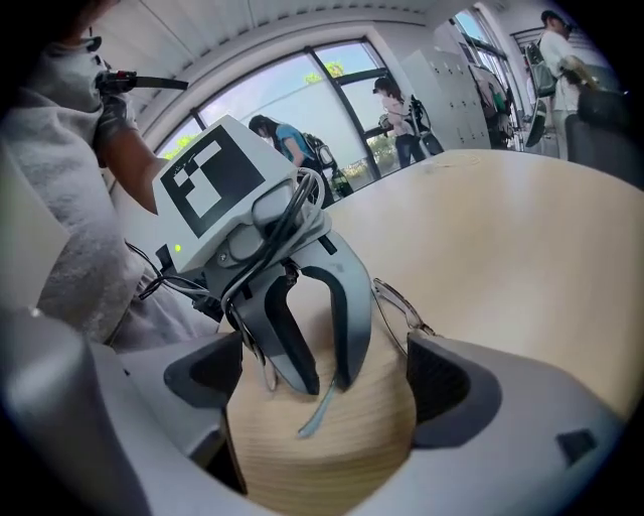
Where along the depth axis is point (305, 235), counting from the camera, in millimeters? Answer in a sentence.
The z-distance from the camera to point (305, 235) is 121mm.
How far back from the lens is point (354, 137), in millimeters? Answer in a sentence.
The distance from the camera to point (354, 137) is 1701mm.
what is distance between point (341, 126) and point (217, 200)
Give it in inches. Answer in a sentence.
The distance from point (341, 126) to point (217, 200) is 90.7in.
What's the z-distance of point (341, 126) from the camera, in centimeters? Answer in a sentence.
Point (341, 126) lies at roughly 160.5cm from the camera.
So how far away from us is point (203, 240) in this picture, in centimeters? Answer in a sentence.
From where the picture was taken, point (203, 240) is about 9.6cm away.
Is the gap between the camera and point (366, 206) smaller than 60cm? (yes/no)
yes
